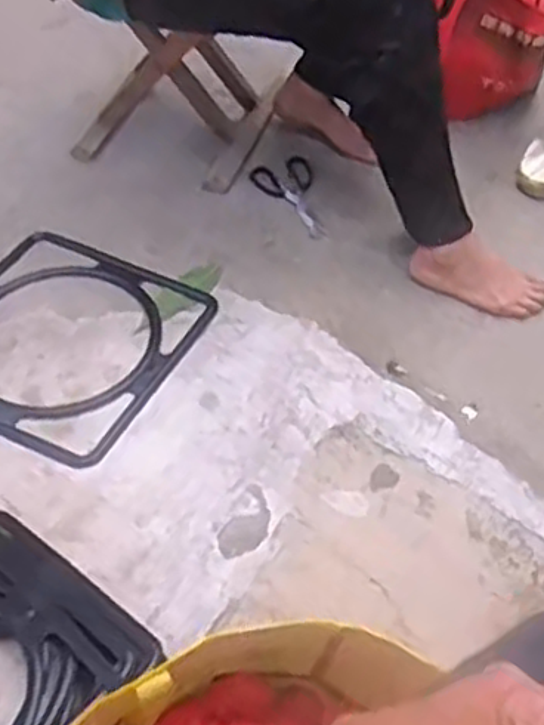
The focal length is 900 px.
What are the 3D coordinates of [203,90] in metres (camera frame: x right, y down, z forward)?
(-0.110, -0.437, 1.450)

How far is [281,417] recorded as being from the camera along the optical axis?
1141 millimetres

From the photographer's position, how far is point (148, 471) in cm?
109.8

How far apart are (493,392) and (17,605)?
64.2 centimetres

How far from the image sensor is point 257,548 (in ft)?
3.419

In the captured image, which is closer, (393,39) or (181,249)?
(393,39)

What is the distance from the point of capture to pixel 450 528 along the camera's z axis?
108.6 centimetres

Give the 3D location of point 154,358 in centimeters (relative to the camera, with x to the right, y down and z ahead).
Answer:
(-15.4, -0.6, 121.4)

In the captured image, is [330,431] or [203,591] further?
[330,431]

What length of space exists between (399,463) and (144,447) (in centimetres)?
31.7

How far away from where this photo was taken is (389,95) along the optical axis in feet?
3.740

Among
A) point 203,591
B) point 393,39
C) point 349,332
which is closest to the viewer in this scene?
point 203,591

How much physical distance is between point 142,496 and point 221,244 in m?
0.434

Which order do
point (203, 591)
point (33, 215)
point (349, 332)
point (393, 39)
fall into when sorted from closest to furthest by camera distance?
point (203, 591) < point (393, 39) < point (349, 332) < point (33, 215)

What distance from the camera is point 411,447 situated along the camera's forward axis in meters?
1.142

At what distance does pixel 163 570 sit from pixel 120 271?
1.581 feet

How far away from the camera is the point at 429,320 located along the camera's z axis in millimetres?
1256

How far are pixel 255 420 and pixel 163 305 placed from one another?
243 millimetres

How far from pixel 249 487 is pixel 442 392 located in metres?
0.299

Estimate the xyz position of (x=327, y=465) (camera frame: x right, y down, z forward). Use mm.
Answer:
(69, 126, 1114)

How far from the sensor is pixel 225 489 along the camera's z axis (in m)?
1.076

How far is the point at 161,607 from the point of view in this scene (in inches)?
39.23
